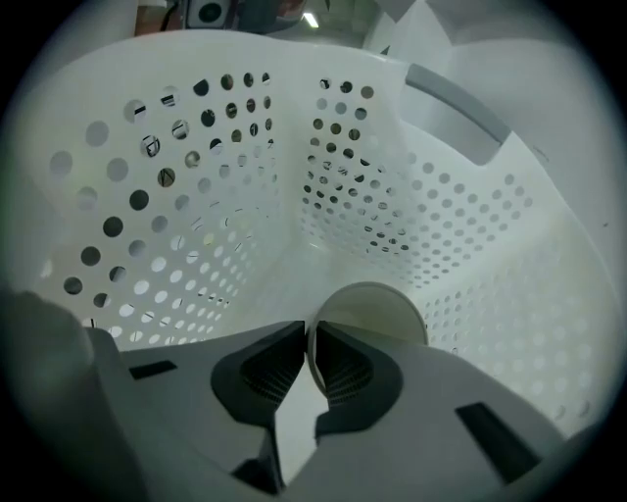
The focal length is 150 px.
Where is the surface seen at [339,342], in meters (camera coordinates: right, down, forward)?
(0.016, 0.055, 0.076)

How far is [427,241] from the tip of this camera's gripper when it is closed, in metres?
0.14

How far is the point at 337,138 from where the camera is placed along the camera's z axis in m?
0.10

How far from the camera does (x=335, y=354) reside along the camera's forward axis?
7.8 centimetres

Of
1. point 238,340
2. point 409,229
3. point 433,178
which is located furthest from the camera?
point 409,229

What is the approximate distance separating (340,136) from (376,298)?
144 millimetres

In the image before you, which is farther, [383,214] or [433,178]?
[383,214]

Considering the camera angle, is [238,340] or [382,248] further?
[382,248]

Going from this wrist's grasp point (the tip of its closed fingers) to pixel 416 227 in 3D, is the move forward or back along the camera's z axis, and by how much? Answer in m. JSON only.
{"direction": "forward", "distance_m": 0.021}

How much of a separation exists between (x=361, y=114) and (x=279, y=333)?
0.16m

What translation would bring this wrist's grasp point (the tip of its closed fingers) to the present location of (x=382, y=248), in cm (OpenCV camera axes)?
(9.4, -5.1, 6.4)

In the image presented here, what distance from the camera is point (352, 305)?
0.13 m

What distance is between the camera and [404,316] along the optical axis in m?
0.12

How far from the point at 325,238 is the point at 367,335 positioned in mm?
148

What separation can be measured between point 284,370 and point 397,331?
11.0 centimetres

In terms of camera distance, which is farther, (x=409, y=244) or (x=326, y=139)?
(x=409, y=244)

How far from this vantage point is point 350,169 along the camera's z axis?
119 mm

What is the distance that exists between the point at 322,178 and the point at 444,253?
15.3 centimetres

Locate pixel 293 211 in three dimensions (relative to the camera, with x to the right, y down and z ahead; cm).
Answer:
(-2.5, -4.8, 19.1)

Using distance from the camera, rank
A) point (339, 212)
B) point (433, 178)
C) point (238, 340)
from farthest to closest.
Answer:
1. point (339, 212)
2. point (433, 178)
3. point (238, 340)

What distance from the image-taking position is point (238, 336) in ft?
0.23

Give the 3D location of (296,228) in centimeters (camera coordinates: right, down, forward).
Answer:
(-2.3, -2.7, 21.3)

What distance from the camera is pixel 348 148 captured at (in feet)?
0.35

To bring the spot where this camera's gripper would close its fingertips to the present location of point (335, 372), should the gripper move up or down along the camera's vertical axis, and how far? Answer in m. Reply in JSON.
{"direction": "down", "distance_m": 0.027}

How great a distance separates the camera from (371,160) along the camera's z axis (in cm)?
10.5

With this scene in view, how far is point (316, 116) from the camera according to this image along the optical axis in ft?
0.31

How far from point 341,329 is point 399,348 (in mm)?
37
